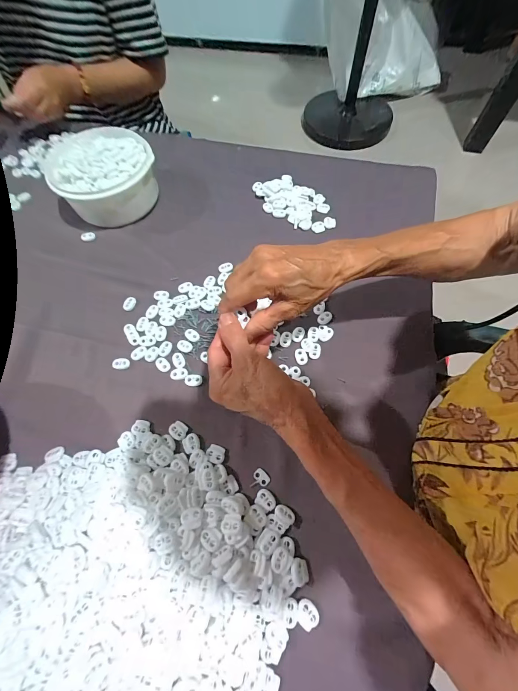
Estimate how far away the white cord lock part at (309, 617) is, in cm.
27.2
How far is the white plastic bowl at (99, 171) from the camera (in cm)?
48.2
